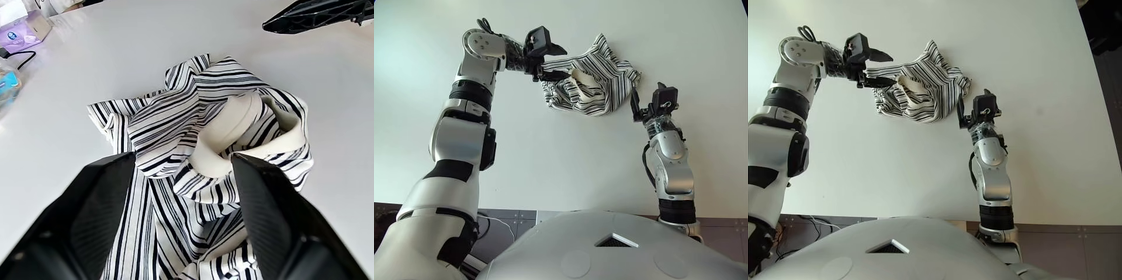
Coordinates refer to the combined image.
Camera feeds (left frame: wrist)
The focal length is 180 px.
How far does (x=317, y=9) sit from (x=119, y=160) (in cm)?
19.7

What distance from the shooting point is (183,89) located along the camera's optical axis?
223 mm

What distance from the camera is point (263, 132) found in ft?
0.445

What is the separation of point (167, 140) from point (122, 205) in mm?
92

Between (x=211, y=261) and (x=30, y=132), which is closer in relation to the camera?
(x=211, y=261)

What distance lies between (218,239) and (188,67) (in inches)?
7.95

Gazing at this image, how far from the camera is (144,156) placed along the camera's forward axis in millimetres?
165

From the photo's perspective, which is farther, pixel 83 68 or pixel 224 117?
pixel 83 68

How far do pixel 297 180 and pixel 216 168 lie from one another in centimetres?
6.5

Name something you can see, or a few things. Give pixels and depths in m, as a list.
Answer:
- cream collar (234, 125): 0.138 m

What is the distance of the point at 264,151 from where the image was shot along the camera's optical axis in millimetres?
126

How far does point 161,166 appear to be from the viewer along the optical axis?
15.8 cm

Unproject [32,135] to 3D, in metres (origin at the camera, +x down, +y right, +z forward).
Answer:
(-0.025, -0.254, 0.290)

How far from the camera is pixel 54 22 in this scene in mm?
605

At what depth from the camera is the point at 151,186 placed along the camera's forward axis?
0.176 meters

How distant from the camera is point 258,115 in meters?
0.139

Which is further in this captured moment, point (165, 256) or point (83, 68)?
point (83, 68)

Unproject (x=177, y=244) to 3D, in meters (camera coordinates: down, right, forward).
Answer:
(0.079, -0.010, 0.148)
